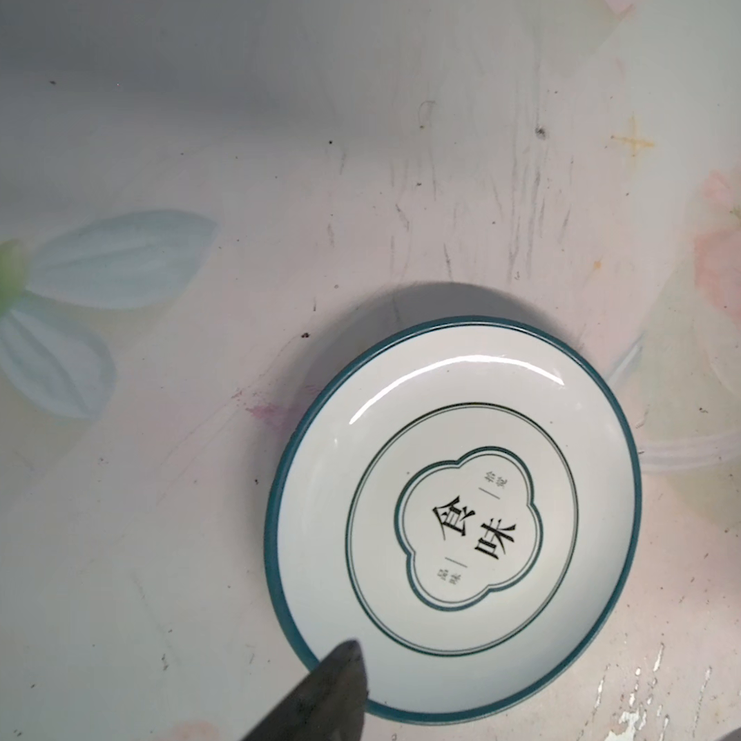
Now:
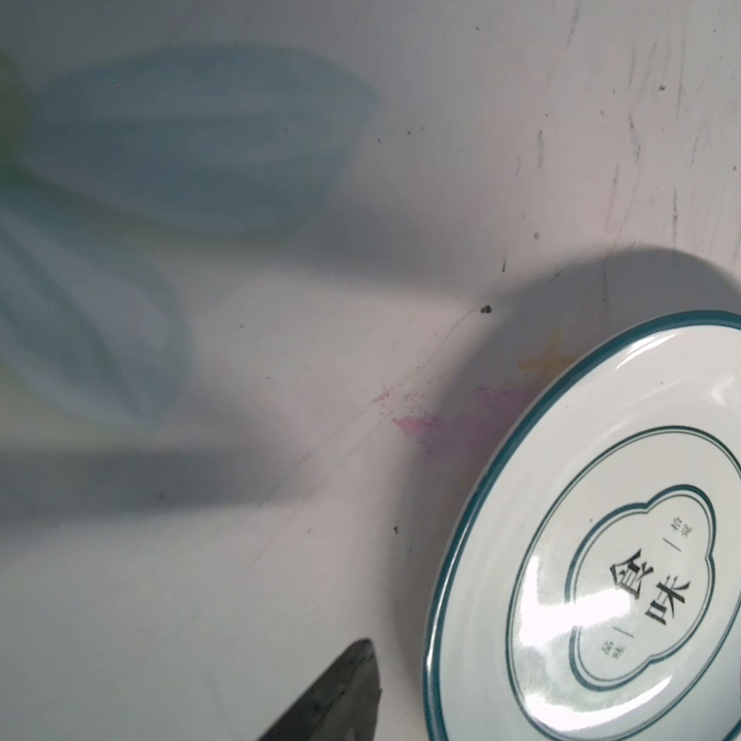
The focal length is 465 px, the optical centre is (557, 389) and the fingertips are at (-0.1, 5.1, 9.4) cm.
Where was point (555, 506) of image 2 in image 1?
[373, 463]
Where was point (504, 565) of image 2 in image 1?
[336, 504]
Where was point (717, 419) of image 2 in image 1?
[508, 395]
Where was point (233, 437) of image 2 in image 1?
[142, 423]
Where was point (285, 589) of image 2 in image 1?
[181, 519]
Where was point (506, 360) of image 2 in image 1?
[325, 366]
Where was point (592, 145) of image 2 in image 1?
[370, 226]
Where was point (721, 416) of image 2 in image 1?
[512, 393]
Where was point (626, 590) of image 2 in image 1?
[451, 528]
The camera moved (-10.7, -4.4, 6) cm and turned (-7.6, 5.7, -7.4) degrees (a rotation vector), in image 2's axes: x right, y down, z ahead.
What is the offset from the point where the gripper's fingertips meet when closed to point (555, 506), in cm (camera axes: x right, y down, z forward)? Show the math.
Same point in image 1: (373, 463)
Lens distortion: small
Corrected for the turn = (373, 463) rotated by (7.6, -5.7, 7.4) degrees = (315, 375)
Disparity in x = 315 - 555 = -240 px
Pixels from centre = 315 - 557 = -242 px
Depth = (focal length * move right - pixels from centre * move ahead) / disparity = (465 * (-10.7) - (-242) * 6) / (-240) = (-4975.5 - (-1452)) / (-240) = -3523.5 / (-240) = 14.7 cm
Right of the camera ≈ -0.1 cm
Down from the camera ≈ 3.4 cm
From the fingertips = (right, down, depth) - fingertips = (-0.1, 3.4, 14.7) - (-0.1, 5.1, 9.4) = (0.0, -1.7, 5.3) cm
Is that point where the fingertips would close? no
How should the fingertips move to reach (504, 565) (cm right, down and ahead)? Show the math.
Same point in image 1: (336, 504)
Lens distortion: small
Corrected for the turn = (336, 504) rotated by (7.6, -5.7, 7.4) degrees = (272, 412)
Disparity in x = 272 - 504 = -232 px
Pixels from centre = 272 - 557 = -285 px
Depth = (focal length * move right - pixels from centre * move ahead) / disparity = (465 * (-10.7) - (-285) * 6) / (-232) = (-4975.5 - (-1710)) / (-232) = -3265.5 / (-232) = 14.1 cm
Right of the camera ≈ -1.6 cm
Down from the camera ≈ 4.9 cm
From the fingertips = (right, down, depth) - fingertips = (-1.6, 4.9, 14.1) - (-0.1, 5.1, 9.4) = (-1.5, -0.2, 4.7) cm
Is that point where the fingertips would close? no
